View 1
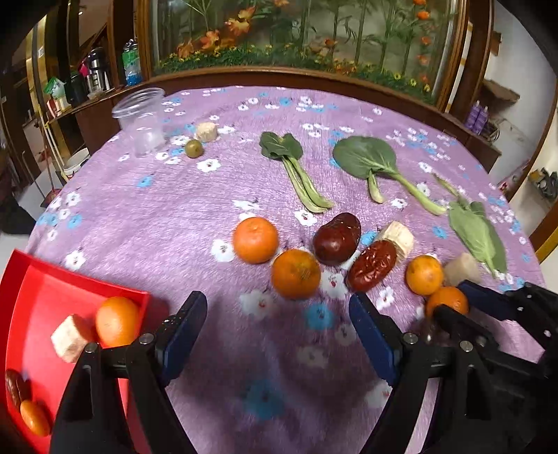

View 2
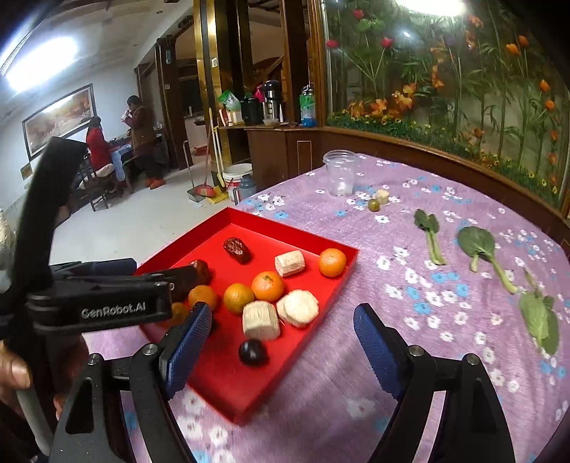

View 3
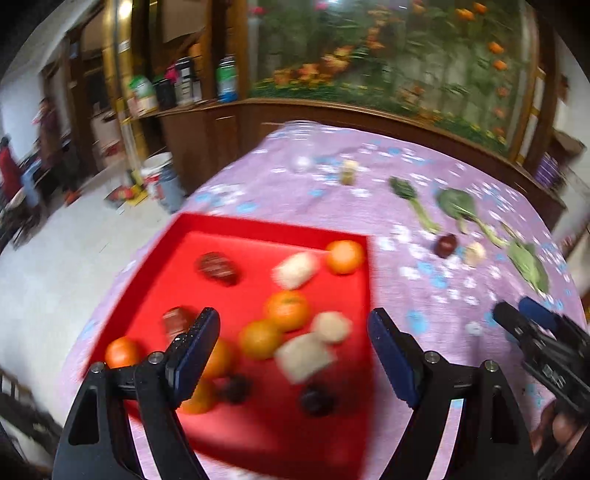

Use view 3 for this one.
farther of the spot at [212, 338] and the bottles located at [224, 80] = the bottles located at [224, 80]
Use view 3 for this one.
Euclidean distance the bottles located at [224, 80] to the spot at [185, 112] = 33 centimetres
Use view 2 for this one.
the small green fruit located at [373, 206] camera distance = 39 centimetres
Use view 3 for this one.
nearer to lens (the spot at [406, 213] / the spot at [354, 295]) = the spot at [354, 295]
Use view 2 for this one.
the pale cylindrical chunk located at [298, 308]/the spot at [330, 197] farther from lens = the spot at [330, 197]
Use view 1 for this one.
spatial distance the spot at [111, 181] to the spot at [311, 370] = 30 centimetres
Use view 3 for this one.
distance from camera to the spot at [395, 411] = 14 centimetres
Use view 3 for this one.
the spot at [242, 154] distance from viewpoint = 145 centimetres
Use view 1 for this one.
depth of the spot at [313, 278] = 13 centimetres
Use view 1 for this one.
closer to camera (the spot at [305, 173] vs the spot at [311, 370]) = the spot at [311, 370]
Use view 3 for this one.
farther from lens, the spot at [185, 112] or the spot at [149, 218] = the spot at [149, 218]
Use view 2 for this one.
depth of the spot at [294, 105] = 137 centimetres
